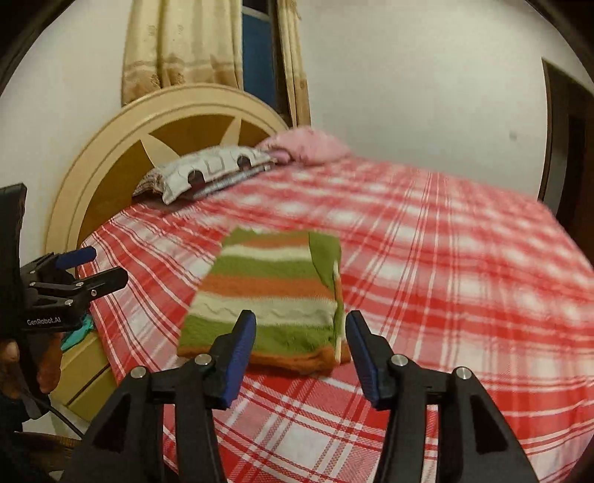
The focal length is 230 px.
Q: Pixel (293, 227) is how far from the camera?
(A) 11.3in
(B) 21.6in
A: B
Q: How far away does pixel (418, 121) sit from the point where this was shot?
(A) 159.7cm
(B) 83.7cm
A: A
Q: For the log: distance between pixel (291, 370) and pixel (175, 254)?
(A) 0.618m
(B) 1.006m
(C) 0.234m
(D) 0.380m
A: D
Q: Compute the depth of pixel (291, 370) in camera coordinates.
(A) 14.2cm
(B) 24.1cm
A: B
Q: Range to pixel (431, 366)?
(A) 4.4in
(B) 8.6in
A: B
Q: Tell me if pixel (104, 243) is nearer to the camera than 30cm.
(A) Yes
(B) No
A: B
